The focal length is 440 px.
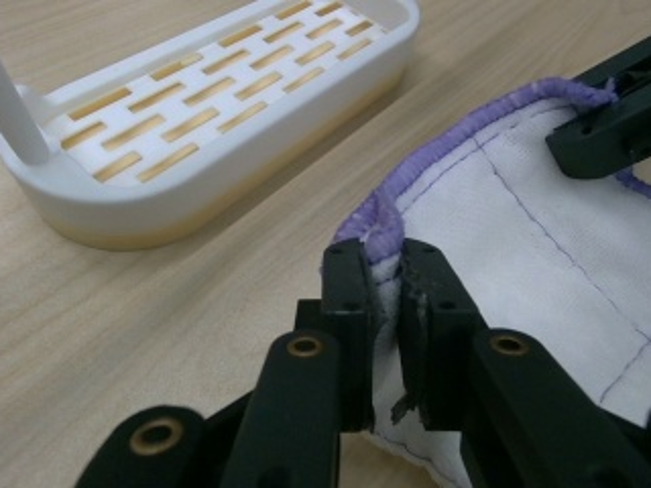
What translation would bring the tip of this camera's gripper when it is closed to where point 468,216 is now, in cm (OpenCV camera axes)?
(2.6, -1.5, 0.9)

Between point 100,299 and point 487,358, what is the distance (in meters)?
0.109

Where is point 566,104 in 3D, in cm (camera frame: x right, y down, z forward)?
(7.0, -4.1, 12.5)

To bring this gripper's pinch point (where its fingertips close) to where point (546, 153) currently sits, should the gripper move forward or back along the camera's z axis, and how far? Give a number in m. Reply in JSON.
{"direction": "forward", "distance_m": 0.022}

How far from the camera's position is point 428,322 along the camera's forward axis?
7.4 centimetres

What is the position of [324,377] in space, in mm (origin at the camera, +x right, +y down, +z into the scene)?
(0, 19, 63)

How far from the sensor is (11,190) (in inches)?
5.67

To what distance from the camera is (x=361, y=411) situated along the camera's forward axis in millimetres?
80

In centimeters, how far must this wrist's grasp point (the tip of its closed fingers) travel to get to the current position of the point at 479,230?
3.1

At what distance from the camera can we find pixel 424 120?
185 mm

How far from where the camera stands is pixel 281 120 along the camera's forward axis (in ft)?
0.465

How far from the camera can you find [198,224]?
0.141 meters

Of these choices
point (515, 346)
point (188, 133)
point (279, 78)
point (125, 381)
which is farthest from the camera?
point (279, 78)

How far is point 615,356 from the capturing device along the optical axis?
0.372 feet

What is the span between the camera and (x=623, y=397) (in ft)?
0.348

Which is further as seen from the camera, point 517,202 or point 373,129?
point 373,129

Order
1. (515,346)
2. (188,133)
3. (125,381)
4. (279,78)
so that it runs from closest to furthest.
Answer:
(515,346) → (125,381) → (188,133) → (279,78)

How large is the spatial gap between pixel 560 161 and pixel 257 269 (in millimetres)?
96

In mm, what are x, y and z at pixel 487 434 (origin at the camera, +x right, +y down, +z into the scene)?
(24, 28, 65)

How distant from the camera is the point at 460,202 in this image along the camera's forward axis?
12.5cm

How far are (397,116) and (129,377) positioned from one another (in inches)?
5.43

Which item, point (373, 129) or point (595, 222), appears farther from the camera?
point (373, 129)

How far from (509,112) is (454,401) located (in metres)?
0.100

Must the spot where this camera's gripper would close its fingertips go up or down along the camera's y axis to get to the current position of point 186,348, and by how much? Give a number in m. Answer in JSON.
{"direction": "down", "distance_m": 0.021}

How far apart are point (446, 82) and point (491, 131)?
7.3 centimetres
